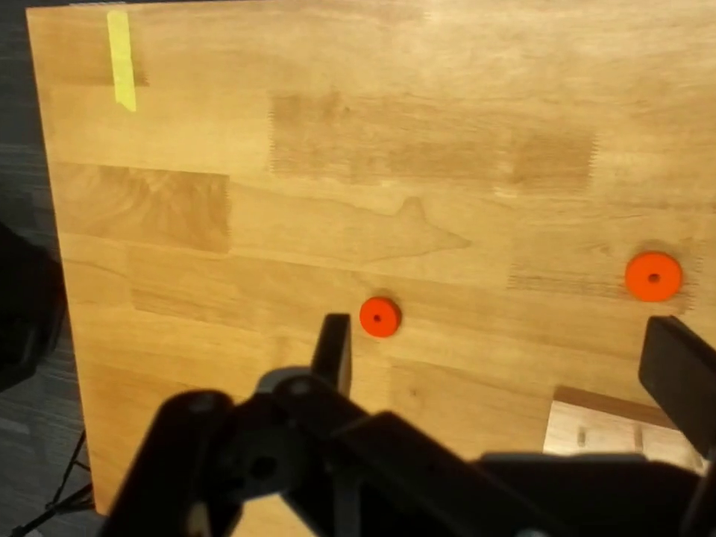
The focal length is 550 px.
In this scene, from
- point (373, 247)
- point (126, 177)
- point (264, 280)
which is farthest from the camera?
point (126, 177)

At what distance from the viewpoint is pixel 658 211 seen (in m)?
0.382

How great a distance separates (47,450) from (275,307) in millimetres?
1956

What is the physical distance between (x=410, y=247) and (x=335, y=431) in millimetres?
379

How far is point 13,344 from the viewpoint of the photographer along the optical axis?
178.7cm

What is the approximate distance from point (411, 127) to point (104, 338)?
0.440 m

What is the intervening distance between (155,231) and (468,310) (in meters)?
0.334

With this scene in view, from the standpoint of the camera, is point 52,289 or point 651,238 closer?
point 651,238

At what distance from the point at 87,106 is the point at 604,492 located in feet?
2.016

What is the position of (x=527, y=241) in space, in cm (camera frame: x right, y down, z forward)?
(13.5, -2.2, 42.6)

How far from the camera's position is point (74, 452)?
1.906m

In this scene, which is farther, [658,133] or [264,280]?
[264,280]

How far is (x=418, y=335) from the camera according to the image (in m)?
0.486

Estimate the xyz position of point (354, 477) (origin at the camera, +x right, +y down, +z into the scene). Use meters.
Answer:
(0.000, 0.035, 0.091)

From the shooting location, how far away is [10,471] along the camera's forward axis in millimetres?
2205

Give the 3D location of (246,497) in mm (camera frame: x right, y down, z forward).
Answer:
(-23, 48, 116)

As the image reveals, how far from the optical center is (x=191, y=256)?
57.0cm

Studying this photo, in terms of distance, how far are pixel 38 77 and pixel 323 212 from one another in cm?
34.8

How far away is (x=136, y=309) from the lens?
0.621 meters

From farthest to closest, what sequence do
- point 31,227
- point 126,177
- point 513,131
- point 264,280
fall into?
point 31,227
point 126,177
point 264,280
point 513,131

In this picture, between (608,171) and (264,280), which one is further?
(264,280)

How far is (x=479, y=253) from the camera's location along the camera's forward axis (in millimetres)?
444

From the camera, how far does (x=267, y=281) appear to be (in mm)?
539
